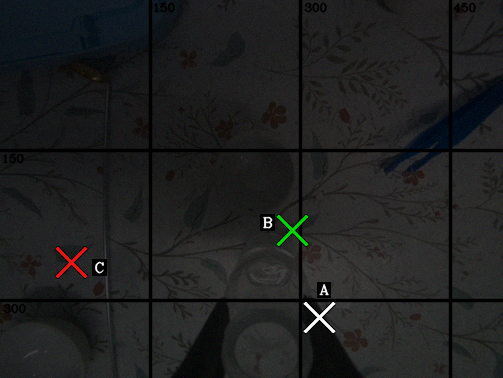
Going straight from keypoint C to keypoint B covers 170 millimetres.
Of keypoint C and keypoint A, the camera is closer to keypoint A.
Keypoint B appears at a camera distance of 154 millimetres.
